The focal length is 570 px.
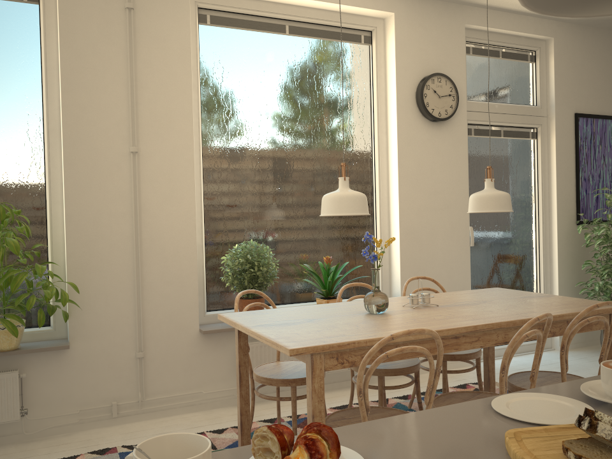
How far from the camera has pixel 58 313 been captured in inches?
134

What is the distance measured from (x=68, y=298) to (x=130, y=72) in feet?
4.55

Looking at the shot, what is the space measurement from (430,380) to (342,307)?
875mm

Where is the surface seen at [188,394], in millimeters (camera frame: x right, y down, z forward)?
(-750, 1054, 3598)

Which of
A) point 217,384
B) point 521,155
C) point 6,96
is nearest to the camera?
point 6,96

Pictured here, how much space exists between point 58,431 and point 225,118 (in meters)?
2.21

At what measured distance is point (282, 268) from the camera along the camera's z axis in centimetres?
406

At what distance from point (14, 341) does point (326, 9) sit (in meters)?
3.02

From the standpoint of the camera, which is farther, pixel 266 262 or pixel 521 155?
pixel 521 155

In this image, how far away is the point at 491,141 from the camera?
4.81 meters

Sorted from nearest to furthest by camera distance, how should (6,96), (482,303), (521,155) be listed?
(482,303), (6,96), (521,155)

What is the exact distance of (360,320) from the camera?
97.7 inches

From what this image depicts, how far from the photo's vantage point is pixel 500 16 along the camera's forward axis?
4.69m

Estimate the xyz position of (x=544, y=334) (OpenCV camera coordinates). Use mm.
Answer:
(971, 426, 2303)

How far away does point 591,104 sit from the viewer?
515 cm

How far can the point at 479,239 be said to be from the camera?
476 cm

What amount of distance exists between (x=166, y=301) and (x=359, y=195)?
5.39 ft

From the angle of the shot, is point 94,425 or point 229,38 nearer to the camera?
point 94,425

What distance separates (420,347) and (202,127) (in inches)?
94.6

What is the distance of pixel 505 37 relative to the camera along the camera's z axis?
4822 millimetres

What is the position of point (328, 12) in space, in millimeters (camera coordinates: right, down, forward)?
(167, -1601, 4173)

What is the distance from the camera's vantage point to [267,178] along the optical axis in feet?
13.2

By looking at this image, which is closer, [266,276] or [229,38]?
[266,276]
